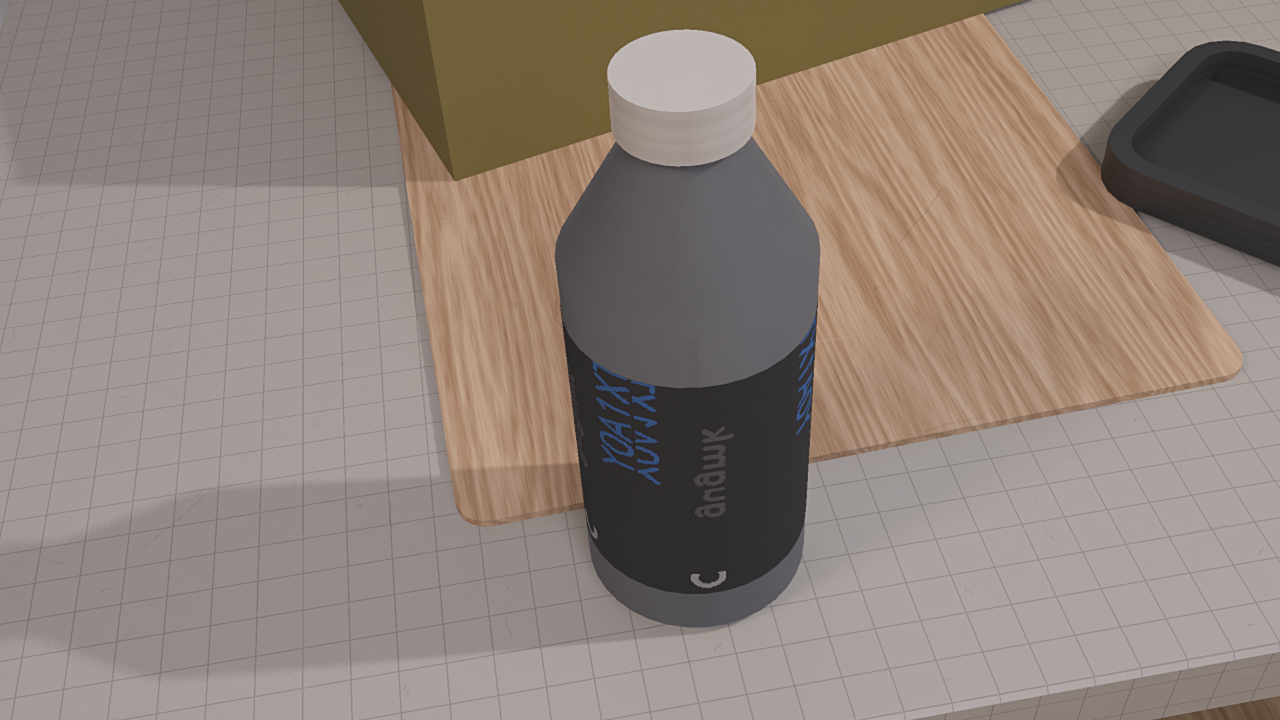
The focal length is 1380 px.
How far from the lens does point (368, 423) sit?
42.6 cm

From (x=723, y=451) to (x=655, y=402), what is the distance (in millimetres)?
22

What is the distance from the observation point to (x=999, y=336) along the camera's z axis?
43.6cm

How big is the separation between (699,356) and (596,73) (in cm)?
23.7

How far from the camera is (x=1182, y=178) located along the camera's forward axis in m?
0.464

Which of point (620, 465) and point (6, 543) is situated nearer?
point (620, 465)

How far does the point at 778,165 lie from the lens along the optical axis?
0.505 metres

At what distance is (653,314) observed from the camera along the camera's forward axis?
28.9 centimetres

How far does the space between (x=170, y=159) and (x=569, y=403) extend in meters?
0.212

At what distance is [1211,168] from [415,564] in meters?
0.309

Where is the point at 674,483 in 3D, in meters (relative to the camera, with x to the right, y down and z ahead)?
(0.008, 0.029, 0.323)

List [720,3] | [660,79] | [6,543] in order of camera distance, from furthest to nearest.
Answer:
1. [720,3]
2. [6,543]
3. [660,79]

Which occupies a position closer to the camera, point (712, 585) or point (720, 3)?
point (712, 585)

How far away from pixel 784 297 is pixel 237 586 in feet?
0.608

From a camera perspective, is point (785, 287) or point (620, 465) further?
point (620, 465)

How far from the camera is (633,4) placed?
1.617ft

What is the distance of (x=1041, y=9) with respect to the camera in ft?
1.894

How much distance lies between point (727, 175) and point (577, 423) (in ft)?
0.273

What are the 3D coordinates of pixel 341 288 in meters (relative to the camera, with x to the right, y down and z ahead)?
(-0.102, -0.024, 0.472)

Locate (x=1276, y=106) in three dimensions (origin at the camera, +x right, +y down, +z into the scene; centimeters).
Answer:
(23.6, -9.4, 51.1)

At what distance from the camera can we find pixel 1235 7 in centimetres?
57.1

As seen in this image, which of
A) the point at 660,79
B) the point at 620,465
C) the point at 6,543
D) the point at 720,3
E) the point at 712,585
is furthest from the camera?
the point at 720,3

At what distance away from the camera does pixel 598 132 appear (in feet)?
1.714
